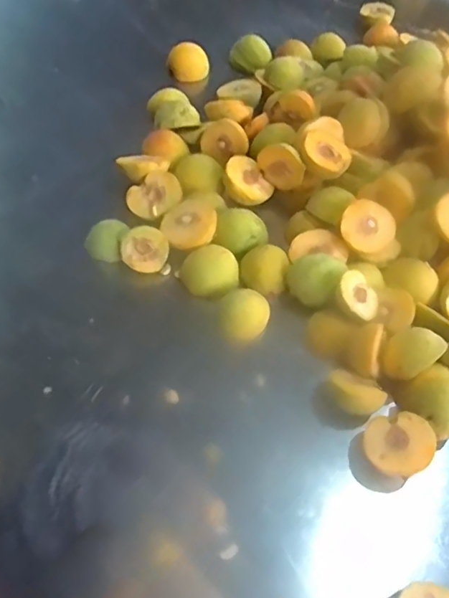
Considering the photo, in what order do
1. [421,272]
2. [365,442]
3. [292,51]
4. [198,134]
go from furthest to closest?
[292,51]
[198,134]
[421,272]
[365,442]

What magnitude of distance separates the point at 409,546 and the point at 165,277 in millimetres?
361

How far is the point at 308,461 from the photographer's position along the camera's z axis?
46.0 centimetres

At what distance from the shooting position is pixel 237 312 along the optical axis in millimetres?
527

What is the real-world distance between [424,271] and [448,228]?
5.1 cm

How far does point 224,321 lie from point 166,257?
108mm

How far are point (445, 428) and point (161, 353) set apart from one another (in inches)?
10.84

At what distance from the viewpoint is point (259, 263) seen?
0.58m

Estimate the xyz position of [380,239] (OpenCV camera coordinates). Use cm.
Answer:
(17.2, -6.4, 57.1)

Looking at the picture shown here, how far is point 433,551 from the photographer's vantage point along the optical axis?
421mm

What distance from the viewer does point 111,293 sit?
557mm

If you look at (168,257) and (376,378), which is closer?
(376,378)

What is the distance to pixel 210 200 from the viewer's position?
0.62 meters

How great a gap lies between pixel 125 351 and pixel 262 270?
17.1 cm

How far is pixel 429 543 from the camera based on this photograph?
42.6cm

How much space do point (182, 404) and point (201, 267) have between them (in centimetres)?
15.6

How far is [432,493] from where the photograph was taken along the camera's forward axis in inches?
17.77

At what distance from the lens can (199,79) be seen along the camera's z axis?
2.644 ft

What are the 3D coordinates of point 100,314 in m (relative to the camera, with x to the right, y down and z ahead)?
(-0.126, 0.018, 0.541)

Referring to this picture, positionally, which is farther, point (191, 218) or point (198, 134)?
point (198, 134)

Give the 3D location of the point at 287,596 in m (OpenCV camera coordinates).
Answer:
(0.052, 0.248, 0.408)

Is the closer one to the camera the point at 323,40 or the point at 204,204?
the point at 204,204

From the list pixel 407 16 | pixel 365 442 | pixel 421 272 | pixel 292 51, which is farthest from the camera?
pixel 407 16
